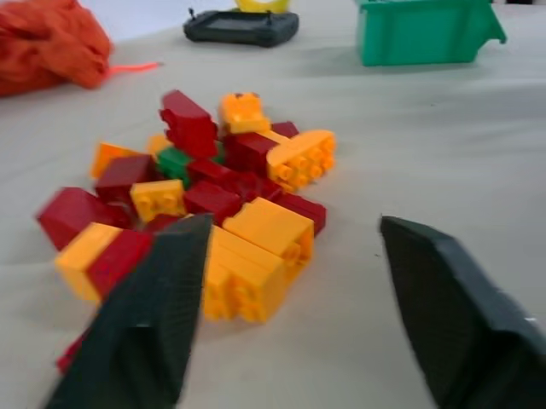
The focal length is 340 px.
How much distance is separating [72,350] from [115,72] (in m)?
0.465

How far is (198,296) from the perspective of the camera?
0.081 meters

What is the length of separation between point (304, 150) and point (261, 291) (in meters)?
0.113

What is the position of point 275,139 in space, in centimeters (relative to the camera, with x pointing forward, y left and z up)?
(23.7, -0.2, 4.7)

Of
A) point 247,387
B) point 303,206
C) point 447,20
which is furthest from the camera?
point 447,20

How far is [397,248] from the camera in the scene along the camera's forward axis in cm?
9.2

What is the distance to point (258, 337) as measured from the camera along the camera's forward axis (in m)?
0.147

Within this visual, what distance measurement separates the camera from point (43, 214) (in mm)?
191

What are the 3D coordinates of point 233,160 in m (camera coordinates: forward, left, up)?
(0.243, 0.029, 0.033)

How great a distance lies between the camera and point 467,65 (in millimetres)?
405

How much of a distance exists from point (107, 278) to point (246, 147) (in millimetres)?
122

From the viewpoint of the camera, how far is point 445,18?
1.222 feet

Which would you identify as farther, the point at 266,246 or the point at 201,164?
the point at 201,164

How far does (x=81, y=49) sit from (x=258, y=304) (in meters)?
0.441

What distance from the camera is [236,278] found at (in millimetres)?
146

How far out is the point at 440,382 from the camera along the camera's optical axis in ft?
0.228

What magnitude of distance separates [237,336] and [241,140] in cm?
13.6

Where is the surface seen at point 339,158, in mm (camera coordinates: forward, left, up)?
(268, -53, 37)

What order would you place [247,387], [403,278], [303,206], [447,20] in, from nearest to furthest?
[403,278], [247,387], [303,206], [447,20]

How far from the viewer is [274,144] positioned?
0.231 metres

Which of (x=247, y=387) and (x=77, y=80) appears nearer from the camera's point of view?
(x=247, y=387)

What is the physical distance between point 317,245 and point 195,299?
0.399ft
